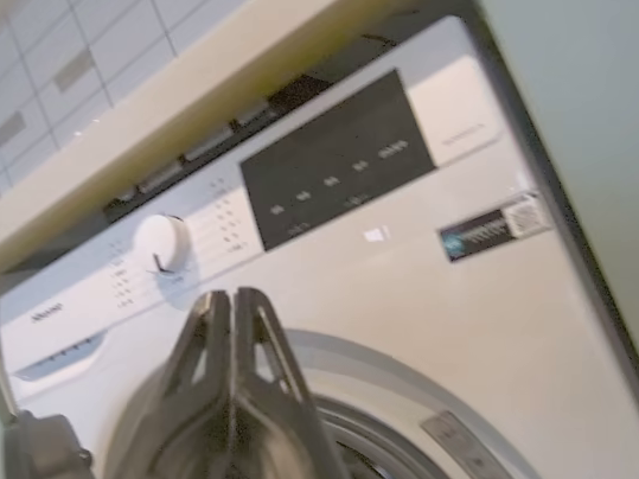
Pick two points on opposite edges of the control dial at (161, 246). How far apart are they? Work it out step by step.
Real size ≈ 5.7 cm
Edges: (161, 215), (161, 273)
Size in the image = 273 - 215 = 58 px
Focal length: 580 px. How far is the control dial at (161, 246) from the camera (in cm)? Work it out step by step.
Depth = focal length * real size / size in the image = 580 * 5.7 / 58 = 57.0 cm
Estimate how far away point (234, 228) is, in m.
0.519
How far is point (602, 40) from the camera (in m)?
0.331
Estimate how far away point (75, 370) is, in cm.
65.4
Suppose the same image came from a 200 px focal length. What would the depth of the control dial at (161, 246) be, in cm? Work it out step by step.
Depth = focal length * real size / size in the image = 200 * 5.7 / 58 = 19.7 cm
